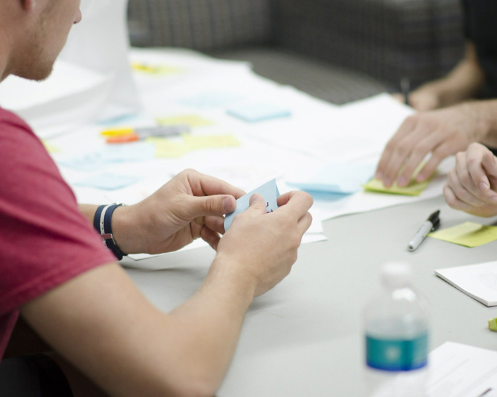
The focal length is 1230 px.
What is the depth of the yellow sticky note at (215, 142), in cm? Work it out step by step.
Opposite edges: (184, 143), (238, 141)
Real size: about 11.4 cm
Apparent size = sqrt((238 - 184)^2 + (143 - 141)^2) = 54 px
Distance from the camera = focal length * real size / apparent size = 1230 * 11.4 / 54 = 259.7 cm
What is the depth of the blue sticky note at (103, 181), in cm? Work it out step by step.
Opposite edges: (74, 184), (140, 179)
Real size: about 12.7 cm
Apparent size = sqrt((140 - 74)^2 + (184 - 179)^2) = 66 px
Distance from the camera = focal length * real size / apparent size = 1230 * 12.7 / 66 = 236.7 cm
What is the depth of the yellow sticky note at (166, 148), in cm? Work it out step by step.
Opposite edges: (154, 151), (189, 149)
Real size: about 7.3 cm
Apparent size = sqrt((189 - 154)^2 + (151 - 149)^2) = 35 px
Distance from the camera = focal length * real size / apparent size = 1230 * 7.3 / 35 = 256.5 cm
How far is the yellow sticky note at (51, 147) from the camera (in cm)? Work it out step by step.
Opposite edges: (41, 140), (59, 151)
Real size: about 4.4 cm
Apparent size = sqrt((59 - 41)^2 + (151 - 140)^2) = 21 px
Distance from the camera = focal length * real size / apparent size = 1230 * 4.4 / 21 = 257.7 cm
